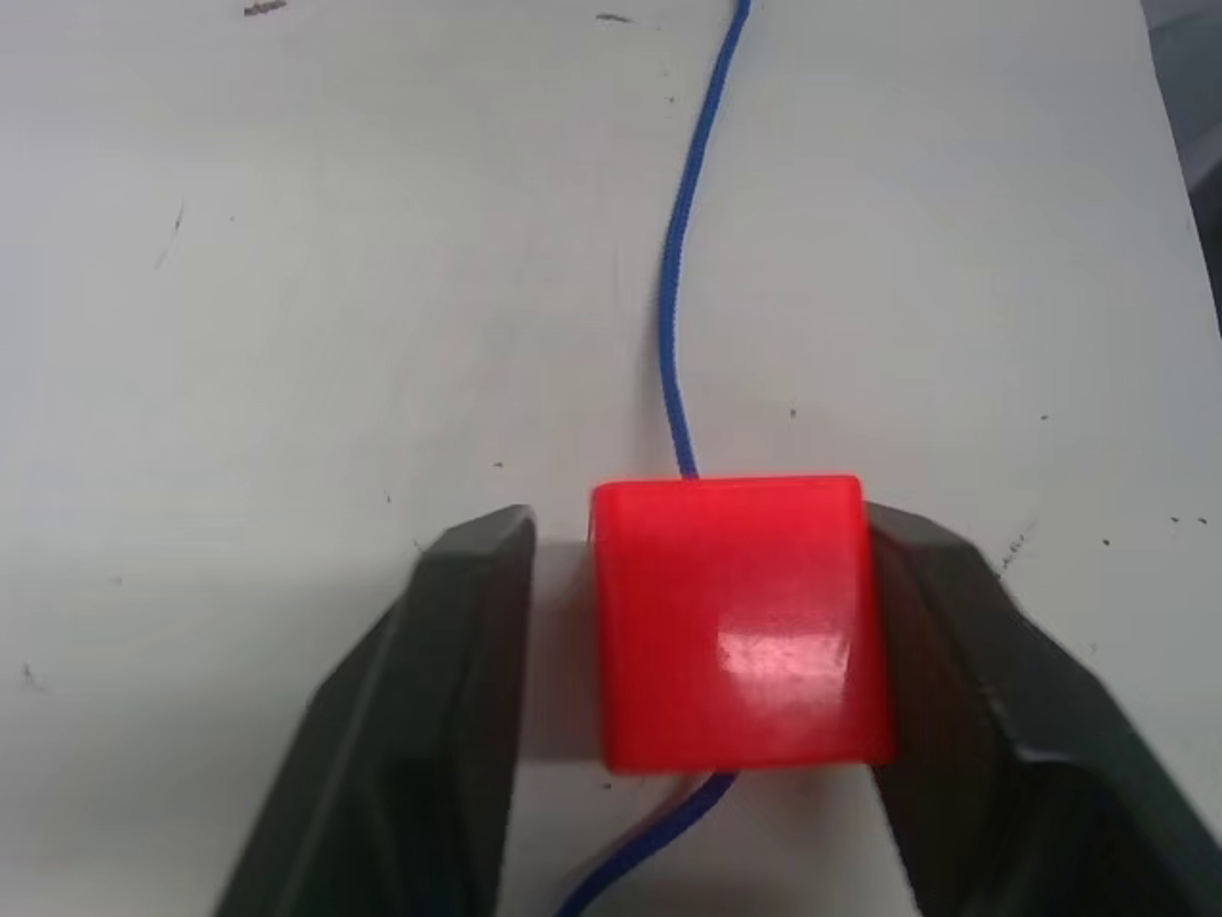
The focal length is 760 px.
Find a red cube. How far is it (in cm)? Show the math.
Location: (739, 639)
Opposite edges: (736, 481), (749, 767)
Size in the image = sqrt((749 - 736)**2 + (767 - 481)**2) = 286 px
Real size ~ 3.0 cm
Depth = focal length * real size / size in the image = 760 * 3.0 / 286 = 8.0 cm
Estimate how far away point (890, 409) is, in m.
0.115
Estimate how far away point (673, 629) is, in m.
0.079
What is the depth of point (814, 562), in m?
0.081
